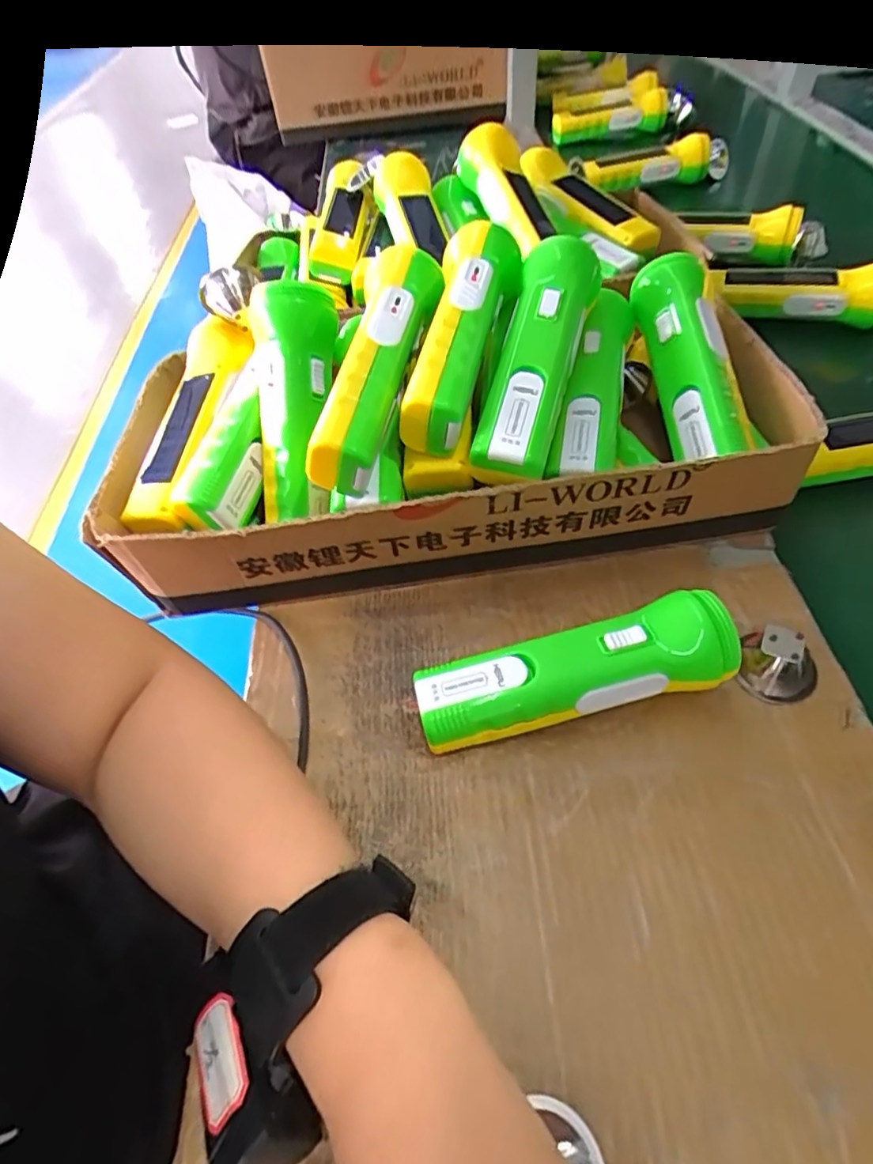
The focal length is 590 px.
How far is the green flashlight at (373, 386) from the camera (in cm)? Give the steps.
Endpoints: (414, 247), (329, 492)
Physical size ≈ 15.4 cm
Size in the image = √((414 − 329)² + (492 − 247)²) = 259 px
Distance = focal length × physical size ÷ size in the image = 590 × 15.4 ÷ 259 = 35.1 cm
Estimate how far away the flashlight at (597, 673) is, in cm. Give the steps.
Endpoints: (416, 706), (737, 627)
Physical size ≈ 17.6 cm
Size in the image = √((737 − 416)² + (706 − 627)²) = 331 px
Distance = focal length × physical size ÷ size in the image = 590 × 17.6 ÷ 331 = 31.4 cm
